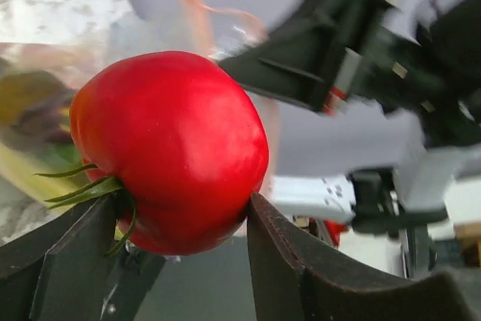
- the red tomato at (x=163, y=121) physical width (cm): 5.5
